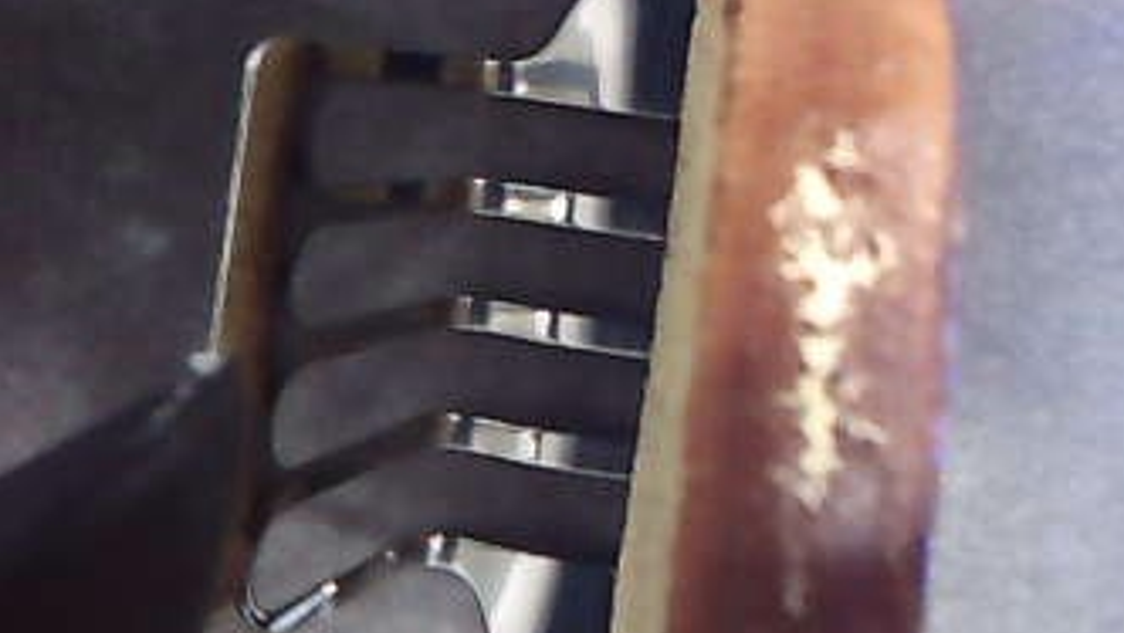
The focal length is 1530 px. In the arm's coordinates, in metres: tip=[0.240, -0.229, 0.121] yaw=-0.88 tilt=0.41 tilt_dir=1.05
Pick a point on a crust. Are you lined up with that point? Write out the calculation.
Crust: pixel (814, 360)
Spot straight below the gripper: (875, 282)
Offset right in the image: about 0.008 m (as if seen from straight overhead; perspective puts the point's pixel left of the landing spot)
Offset up in the image: about 0.010 m (as if seen from straight overhead; perspective puts the point's pixel below the landing spot)
Image right, in the arm's axes = (cos(yaw), sin(yaw)) = (cos(-0.88), sin(-0.88)) = (0.637, -0.771)
Image up, in the arm's axes = (-sin(yaw), cos(yaw)) = (0.771, 0.637)
Move = offset right * image right + offset up * image up = 0.008 * (0.637, -0.771) + 0.010 * (0.771, 0.637) = (0.013, 0.000) m
New position = tip + move = (0.240, -0.229) + (0.013, 0.000) = (0.253, -0.229) m
Length of the move = sqrt(0.013^2 + 0.000^2) = 0.013 m
Lined up (within 0.02 m)? 0.013 < 0.02, so yes
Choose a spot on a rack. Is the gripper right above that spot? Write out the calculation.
Rack: pixel (438, 333)
Spot straight below the gripper: (875, 282)
Offset right in the image: about -0.070 m
Offset up in the image: about -0.008 m
Image right, in the arm's axes = (cos(yaw), sin(yaw)) = (cos(-0.88), sin(-0.88)) = (0.637, -0.771)
Image up, in the arm's axes = (-sin(yaw), cos(yaw)) = (0.771, 0.637)
Move = offset right * image right + offset up * image up = -0.070 * (0.637, -0.771) + (-0.008) * (0.771, 0.637) = (-0.051, 0.049) m
New position = tip + move = (0.240, -0.229) + (-0.051, 0.049) = (0.189, -0.180) m
Length of the move = sqrt((-0.051)^2 + 0.049^2) = 0.071 m
Lined up (within 0.02 m)? 0.071 >= 0.02, so no
